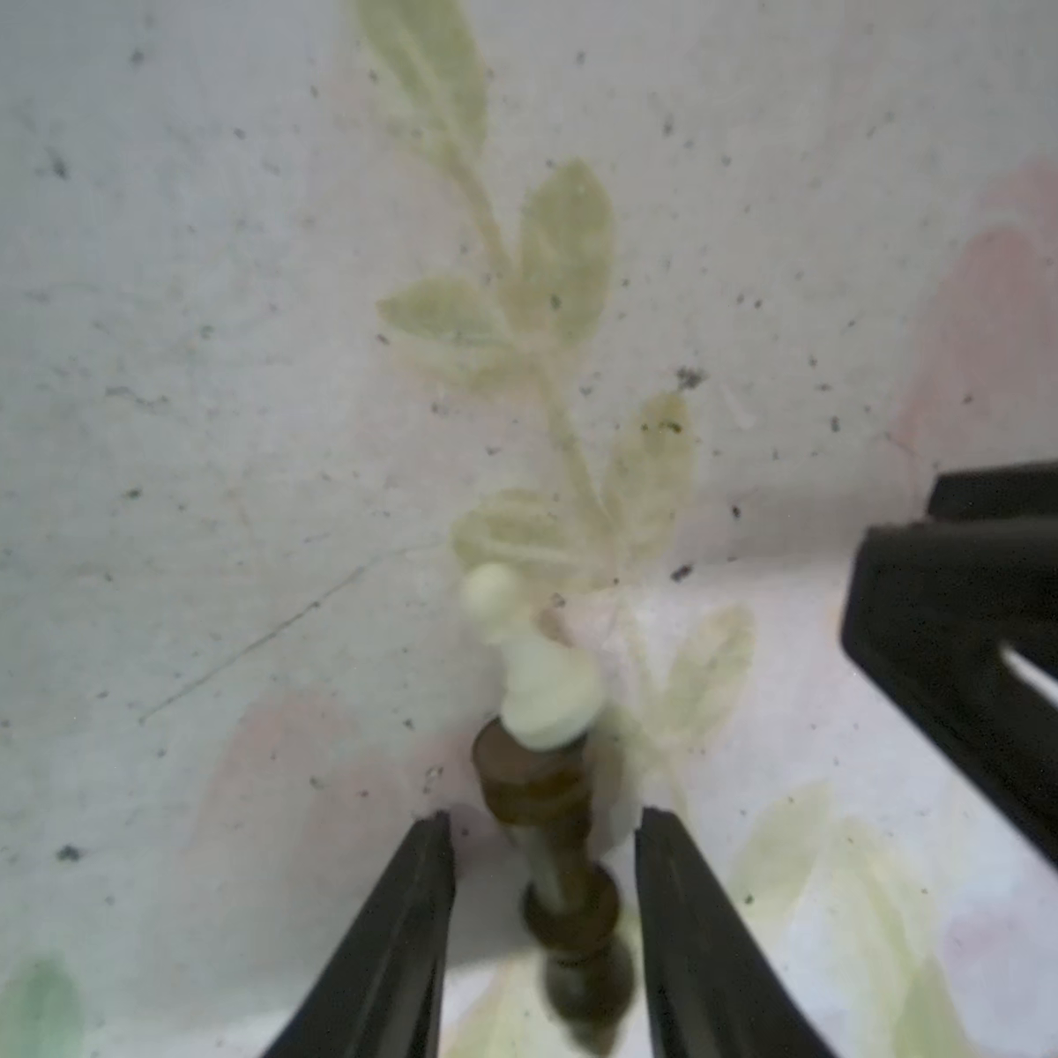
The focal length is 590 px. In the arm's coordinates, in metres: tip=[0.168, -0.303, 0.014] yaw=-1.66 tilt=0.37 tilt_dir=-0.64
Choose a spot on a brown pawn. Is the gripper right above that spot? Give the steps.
Brown pawn: pixel (536, 787)
Where the gripper would land: (547, 852)
Error right in the picture ≈ -0.003 m
Error up in the picture ≈ 0.015 m
Picture right, in the arm's axes = (cos(yaw), sin(yaw)) = (cos(-1.66), sin(-1.66)) = (-0.089, -0.996)
Picture up, in the arm's axes = (-sin(yaw), cos(yaw)) = (0.996, -0.089)
Move = error right · picture right + error up · picture up = -0.003 · (-0.089, -0.996) + 0.015 · (0.996, -0.089) = (0.015, 0.002) m
New position = tip + move = (0.168, -0.303) + (0.015, 0.002) = (0.183, -0.301) m
Distance to move = √(0.015² + 0.002²) = 0.015 m
Lined up (within 0.02 m)? 0.015 < 0.02, so yes
